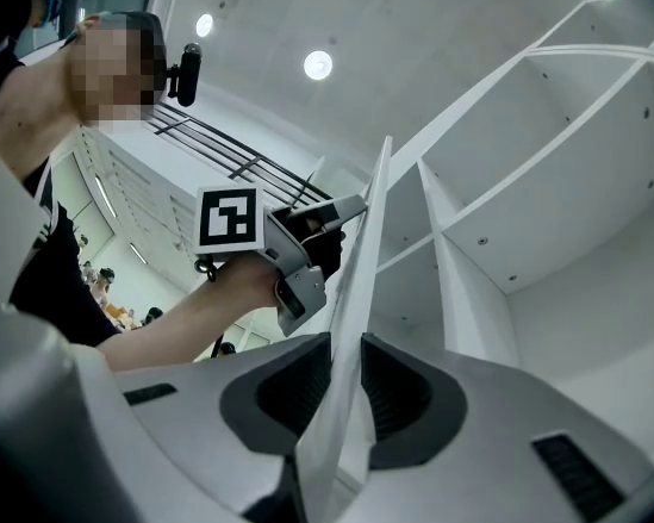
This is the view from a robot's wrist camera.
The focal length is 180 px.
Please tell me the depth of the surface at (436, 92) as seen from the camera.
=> 226 cm
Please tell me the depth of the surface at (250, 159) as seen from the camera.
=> 270 cm
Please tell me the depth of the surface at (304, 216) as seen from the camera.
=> 19 cm
